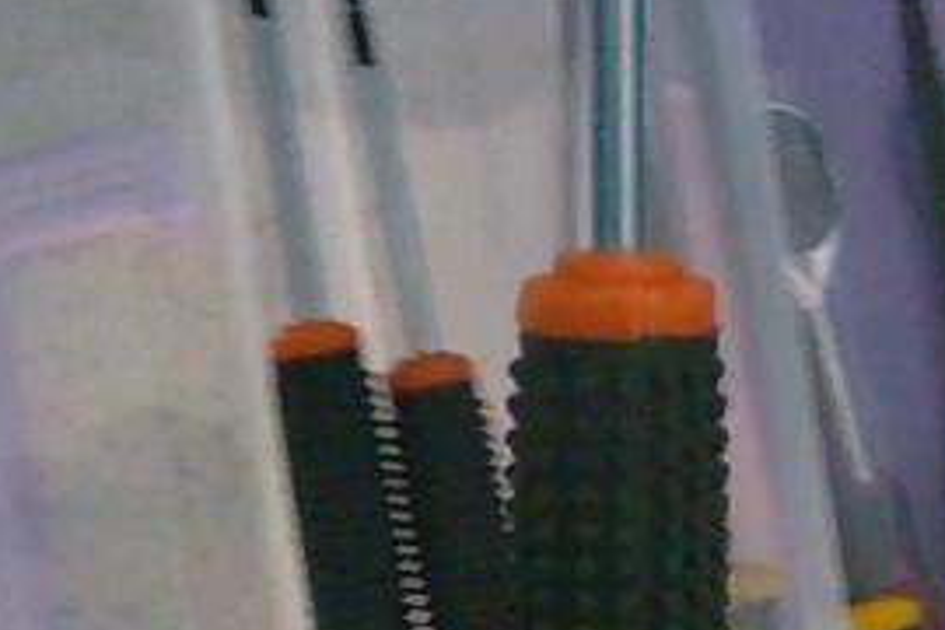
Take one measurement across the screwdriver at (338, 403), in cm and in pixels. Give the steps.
Physical span: about 1.1 cm
Opposite edges: (282, 412), (376, 397)
Apparent span = sqrt((376 - 282)^2 + (412 - 397)^2) = 95 px
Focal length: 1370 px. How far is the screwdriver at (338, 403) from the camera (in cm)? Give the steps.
Distance from the camera = focal length * physical span / apparent span = 1370 * 1.1 / 95 = 15.9 cm
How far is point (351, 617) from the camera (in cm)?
15.3
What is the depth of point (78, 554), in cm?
25.5
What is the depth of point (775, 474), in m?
0.214
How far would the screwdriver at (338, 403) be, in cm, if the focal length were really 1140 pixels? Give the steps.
Distance from the camera = focal length * physical span / apparent span = 1140 * 1.1 / 95 = 13.2 cm
